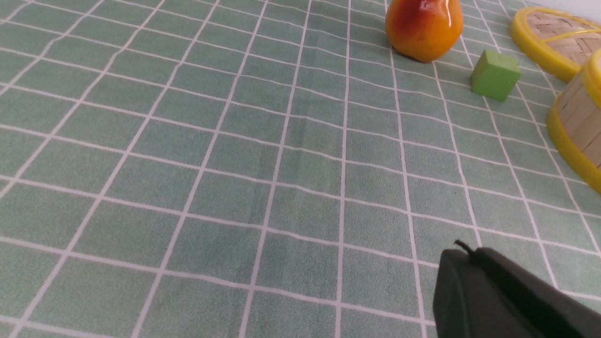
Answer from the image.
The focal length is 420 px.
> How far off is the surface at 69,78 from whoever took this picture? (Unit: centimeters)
31.0
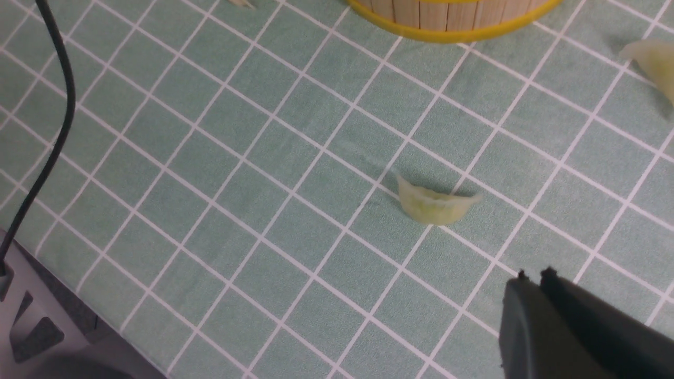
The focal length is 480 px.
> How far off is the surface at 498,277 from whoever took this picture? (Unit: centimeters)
31.9
